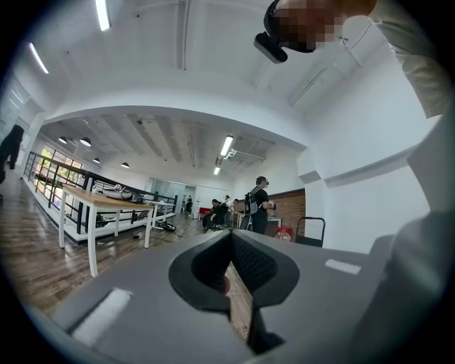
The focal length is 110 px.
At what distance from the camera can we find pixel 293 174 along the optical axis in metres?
9.614

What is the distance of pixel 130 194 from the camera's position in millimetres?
4939

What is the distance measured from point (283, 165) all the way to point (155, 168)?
23.551 meters

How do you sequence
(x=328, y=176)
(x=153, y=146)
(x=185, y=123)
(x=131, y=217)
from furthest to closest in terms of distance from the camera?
(x=153, y=146) > (x=185, y=123) > (x=131, y=217) > (x=328, y=176)

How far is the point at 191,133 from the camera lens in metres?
13.624

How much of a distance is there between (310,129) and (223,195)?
19.583m

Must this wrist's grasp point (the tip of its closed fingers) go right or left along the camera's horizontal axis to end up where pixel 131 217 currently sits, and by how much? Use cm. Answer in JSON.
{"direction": "left", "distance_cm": 935.6}

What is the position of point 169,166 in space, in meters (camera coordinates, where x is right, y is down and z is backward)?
(-12.891, -2.942, -21.067)

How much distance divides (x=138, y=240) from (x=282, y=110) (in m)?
14.868

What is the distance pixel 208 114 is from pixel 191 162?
17538 mm

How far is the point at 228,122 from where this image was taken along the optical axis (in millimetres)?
6442

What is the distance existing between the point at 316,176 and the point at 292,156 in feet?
12.710

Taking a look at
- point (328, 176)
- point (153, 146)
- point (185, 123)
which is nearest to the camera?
point (328, 176)

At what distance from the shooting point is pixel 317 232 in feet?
19.615

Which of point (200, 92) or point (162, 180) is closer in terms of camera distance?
point (200, 92)

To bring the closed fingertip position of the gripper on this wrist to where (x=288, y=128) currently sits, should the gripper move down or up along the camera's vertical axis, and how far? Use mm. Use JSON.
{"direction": "up", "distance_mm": 3880}

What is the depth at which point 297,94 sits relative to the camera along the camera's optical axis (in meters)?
6.513

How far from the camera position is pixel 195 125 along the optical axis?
38.973ft

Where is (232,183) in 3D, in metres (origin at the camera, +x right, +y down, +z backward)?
(0.612, 0.581, -24.236)

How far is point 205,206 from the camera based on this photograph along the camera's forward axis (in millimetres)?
22172

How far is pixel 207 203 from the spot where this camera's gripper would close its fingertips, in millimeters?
23291

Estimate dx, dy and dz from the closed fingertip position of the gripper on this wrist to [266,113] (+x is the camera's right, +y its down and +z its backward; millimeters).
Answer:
(2602, -4827, -6598)

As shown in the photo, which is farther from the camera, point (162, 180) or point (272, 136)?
point (162, 180)

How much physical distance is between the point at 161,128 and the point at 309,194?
1850.5 centimetres

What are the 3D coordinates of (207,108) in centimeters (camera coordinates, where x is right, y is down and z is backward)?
(-139.2, -439.2, -576.2)

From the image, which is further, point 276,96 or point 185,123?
point 185,123

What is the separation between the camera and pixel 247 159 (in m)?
16.006
